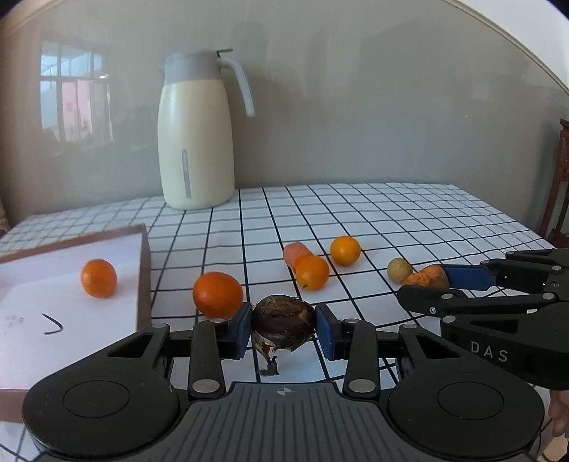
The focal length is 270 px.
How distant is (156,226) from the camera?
383mm

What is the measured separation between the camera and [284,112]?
49.3 cm

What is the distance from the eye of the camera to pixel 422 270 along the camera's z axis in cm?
18.5

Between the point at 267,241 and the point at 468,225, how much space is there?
0.360 metres

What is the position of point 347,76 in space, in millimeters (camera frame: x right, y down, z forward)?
(135, -359, 473)

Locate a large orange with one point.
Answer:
(218,294)

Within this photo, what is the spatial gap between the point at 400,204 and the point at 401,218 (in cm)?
7.3

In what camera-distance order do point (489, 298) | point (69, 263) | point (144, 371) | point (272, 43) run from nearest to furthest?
point (144, 371)
point (489, 298)
point (69, 263)
point (272, 43)

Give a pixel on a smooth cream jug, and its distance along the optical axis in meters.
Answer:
(196, 149), 0.385 meters

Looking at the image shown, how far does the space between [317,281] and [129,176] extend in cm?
47.3

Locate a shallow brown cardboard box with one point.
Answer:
(144,270)

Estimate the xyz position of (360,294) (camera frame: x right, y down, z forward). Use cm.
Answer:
(7.4, 4.8, 25.2)

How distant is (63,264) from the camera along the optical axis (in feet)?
0.799

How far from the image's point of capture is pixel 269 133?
508mm

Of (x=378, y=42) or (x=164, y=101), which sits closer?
(x=164, y=101)

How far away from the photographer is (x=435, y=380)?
57 mm

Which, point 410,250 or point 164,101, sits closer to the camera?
point 410,250

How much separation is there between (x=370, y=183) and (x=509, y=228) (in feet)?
1.125

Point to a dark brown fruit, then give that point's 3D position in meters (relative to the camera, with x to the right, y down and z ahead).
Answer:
(283, 323), at (0.000, 0.040, 0.133)

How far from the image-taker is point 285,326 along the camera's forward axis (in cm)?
13.2

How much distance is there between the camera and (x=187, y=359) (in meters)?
0.174
